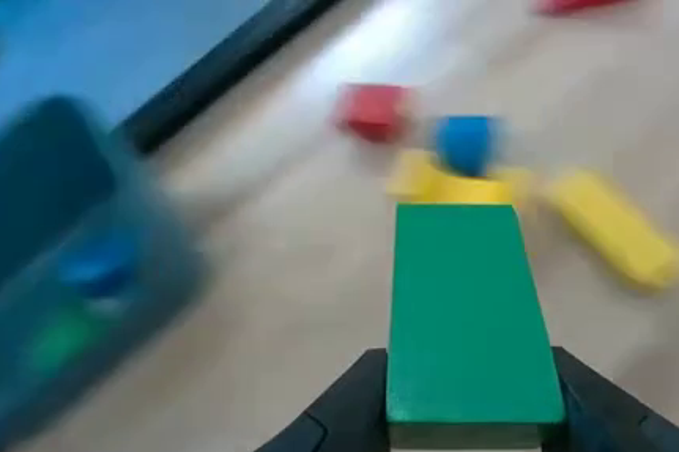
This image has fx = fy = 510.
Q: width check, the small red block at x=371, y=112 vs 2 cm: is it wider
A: yes
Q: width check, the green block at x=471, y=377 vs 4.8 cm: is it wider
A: no
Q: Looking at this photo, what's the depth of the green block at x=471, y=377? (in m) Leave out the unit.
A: 0.088
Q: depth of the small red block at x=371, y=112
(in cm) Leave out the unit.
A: 30.4
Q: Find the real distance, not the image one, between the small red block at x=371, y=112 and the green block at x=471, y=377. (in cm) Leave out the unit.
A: 25.0
